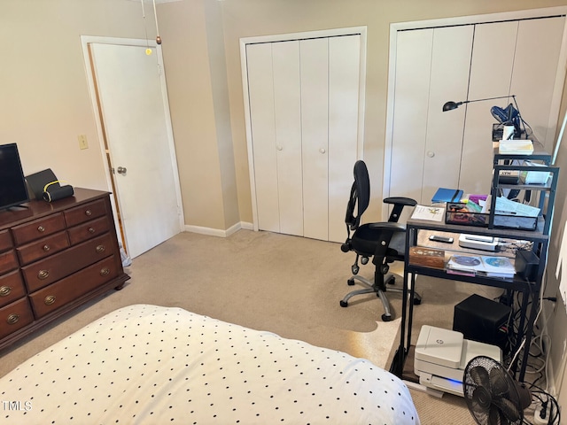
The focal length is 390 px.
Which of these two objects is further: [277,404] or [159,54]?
[159,54]

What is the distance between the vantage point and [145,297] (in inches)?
122

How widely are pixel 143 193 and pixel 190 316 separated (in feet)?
8.18

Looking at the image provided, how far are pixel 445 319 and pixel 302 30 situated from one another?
2.66 metres

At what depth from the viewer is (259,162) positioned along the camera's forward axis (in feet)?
13.4

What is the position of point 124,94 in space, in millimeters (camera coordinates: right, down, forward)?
(-1439, -1070, 3523)

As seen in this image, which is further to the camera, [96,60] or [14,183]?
[96,60]

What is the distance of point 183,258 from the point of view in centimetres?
378

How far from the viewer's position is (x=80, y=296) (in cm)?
288

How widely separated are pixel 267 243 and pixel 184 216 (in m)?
1.05

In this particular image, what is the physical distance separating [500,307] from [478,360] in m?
0.69

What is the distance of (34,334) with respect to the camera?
2.65 m

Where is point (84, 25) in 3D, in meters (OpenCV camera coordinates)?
(-1.61, -1.52, 3.16)

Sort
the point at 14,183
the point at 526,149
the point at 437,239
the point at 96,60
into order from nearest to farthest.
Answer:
the point at 526,149 → the point at 437,239 → the point at 14,183 → the point at 96,60

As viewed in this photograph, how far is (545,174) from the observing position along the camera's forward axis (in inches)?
68.1

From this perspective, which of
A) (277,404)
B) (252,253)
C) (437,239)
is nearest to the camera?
(277,404)

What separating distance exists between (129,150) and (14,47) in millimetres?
1174

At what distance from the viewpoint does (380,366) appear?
224 centimetres

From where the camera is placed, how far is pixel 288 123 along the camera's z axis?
3.81 meters

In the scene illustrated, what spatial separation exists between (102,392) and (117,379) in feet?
0.20

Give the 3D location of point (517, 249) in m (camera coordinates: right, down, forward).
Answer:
(1.17, 0.18, 1.94)

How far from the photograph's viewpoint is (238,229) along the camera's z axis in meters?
4.42

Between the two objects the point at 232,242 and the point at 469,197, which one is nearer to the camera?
the point at 469,197
